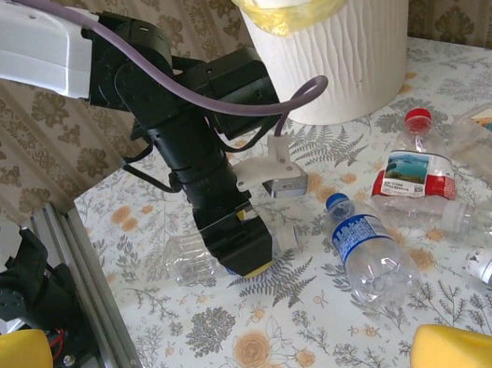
Numbering them 1 and 2 from the left in this photo, which gets number 1, the bottle at pixel (383, 274) or the white cap at pixel (484, 260)?
=> The bottle.
If a detector's box for the white cap at pixel (484, 260) landed squarely on the bottle at pixel (383, 274), is the box displaced to the right or left of where it belongs?
=> Left.
